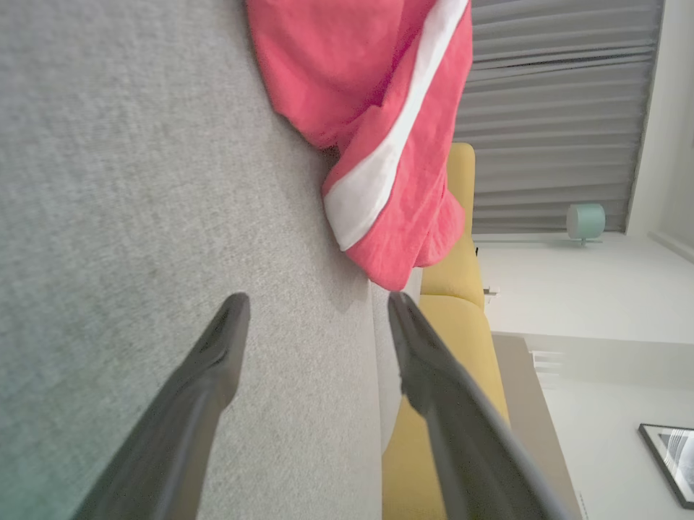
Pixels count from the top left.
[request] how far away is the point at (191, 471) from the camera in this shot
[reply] 2.4 inches.
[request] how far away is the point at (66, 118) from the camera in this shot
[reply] 3.0 inches.
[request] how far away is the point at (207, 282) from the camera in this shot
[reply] 4.8 inches.
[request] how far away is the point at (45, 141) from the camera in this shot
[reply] 2.9 inches.
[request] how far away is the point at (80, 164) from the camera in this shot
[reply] 3.2 inches.
